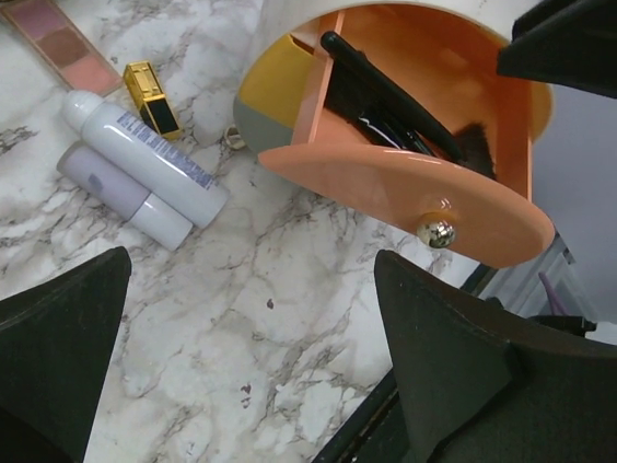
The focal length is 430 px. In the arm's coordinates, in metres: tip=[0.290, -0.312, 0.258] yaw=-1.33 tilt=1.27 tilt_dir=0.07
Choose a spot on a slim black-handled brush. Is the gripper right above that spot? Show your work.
Slim black-handled brush: pixel (404, 106)
Going straight down, the gripper lands at: (118, 317)
Gap right in the image ≈ 0.123 m
Gap up in the image ≈ 0.120 m
Image right, in the arm's axes = (cos(yaw), sin(yaw)) = (cos(-1.33), sin(-1.33)) = (0.238, -0.971)
Image up, in the arm's axes = (-sin(yaw), cos(yaw)) = (0.971, 0.238)
Move = gap right × image right + gap up × image up = 0.123 × (0.238, -0.971) + 0.120 × (0.971, 0.238) = (0.146, -0.091) m
New position = tip + move = (0.290, -0.312) + (0.146, -0.091) = (0.436, -0.403) m
Length of the move = √(0.146² + (-0.091)²) = 0.172 m
Lined up (within 0.02 m)? 0.172 ≥ 0.02, so no
